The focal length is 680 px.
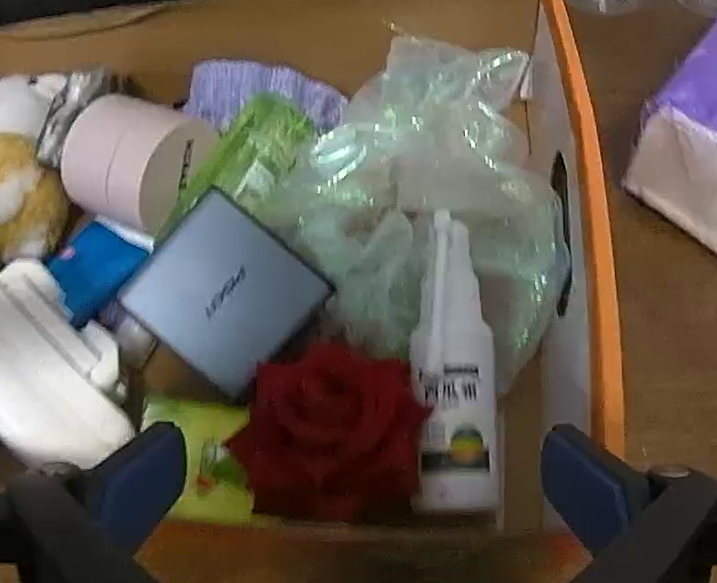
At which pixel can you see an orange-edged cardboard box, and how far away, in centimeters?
(583, 126), 21.4 centimeters

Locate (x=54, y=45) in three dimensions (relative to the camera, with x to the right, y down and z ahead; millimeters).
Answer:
(-162, -129, 316)

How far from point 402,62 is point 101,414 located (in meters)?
0.19

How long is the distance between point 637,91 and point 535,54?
0.249 ft

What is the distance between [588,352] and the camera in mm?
182

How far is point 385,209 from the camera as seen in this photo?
23.9cm

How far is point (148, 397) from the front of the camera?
0.780 ft

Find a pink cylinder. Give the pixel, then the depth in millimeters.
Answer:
[134, 164], 257 millimeters

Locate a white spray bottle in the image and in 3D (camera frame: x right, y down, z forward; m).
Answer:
(453, 363), at (0.030, 0.023, 0.212)

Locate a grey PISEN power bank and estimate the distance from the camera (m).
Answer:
(226,294), 0.229 m

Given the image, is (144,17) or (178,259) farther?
(144,17)

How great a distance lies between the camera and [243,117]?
28.6 cm

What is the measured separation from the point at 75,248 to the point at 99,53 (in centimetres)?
10.8

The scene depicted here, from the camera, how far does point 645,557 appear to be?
0.226 feet

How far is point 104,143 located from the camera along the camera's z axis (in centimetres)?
26.4

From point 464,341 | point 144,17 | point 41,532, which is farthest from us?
point 144,17

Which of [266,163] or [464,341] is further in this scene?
[266,163]

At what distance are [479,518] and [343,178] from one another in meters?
0.13

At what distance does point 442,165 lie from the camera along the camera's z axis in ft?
0.77

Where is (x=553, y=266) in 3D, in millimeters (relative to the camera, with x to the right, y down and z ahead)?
(68, -9, 231)

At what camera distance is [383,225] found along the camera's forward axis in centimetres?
23.6
